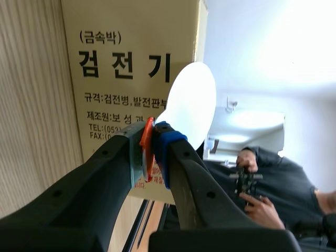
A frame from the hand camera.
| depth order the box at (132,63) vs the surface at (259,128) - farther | the surface at (259,128) |
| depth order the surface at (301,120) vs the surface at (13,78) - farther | the surface at (301,120) |
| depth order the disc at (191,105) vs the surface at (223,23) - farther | the surface at (223,23) |
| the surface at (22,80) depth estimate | 13 centimetres |
